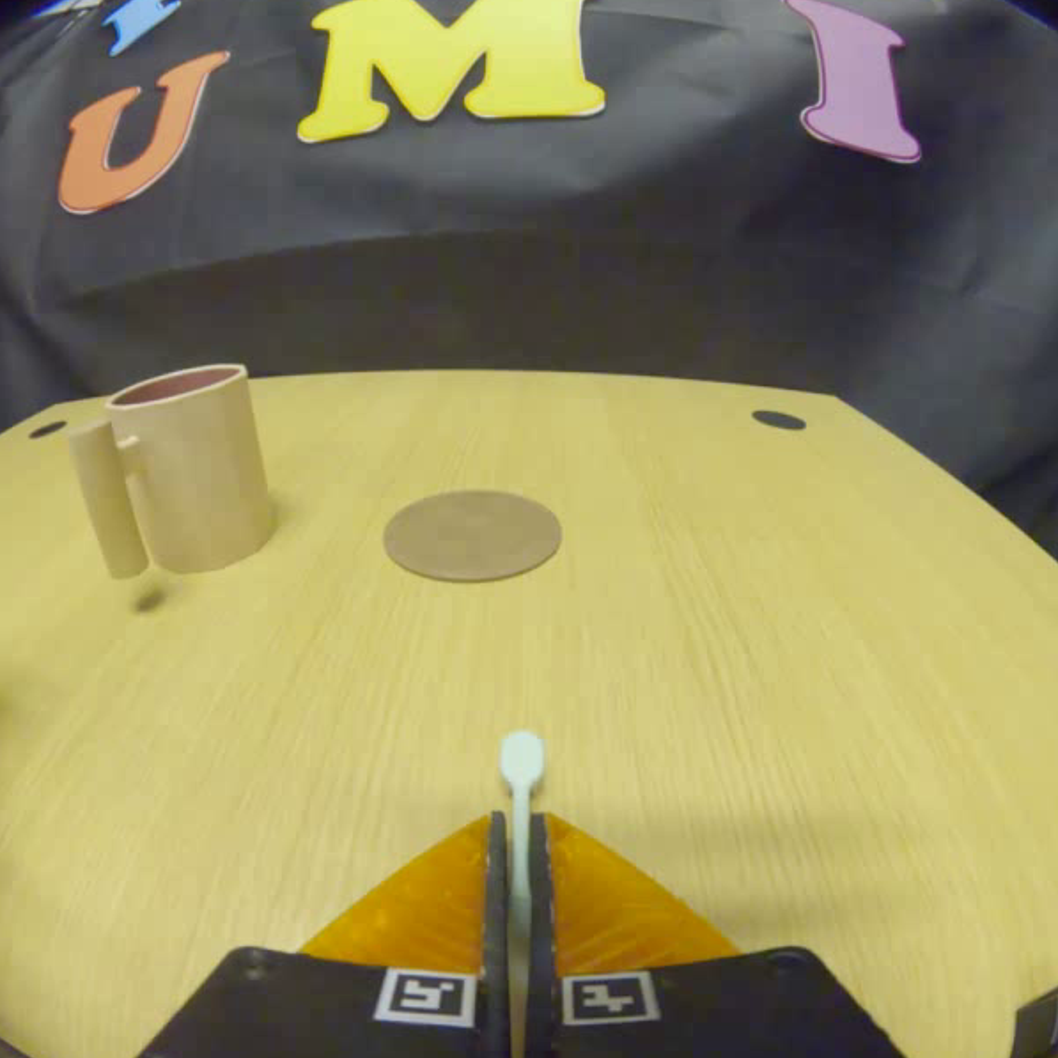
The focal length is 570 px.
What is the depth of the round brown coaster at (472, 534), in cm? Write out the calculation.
Actual span ≈ 8.7 cm
Opposite edges: (385, 536), (560, 536)
Apparent span = 560 − 385 = 175 px
Distance = focal length × actual span ÷ apparent span = 570 × 8.7 ÷ 175 = 28.3 cm
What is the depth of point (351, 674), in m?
0.20
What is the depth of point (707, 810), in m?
0.15
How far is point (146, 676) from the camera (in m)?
0.19
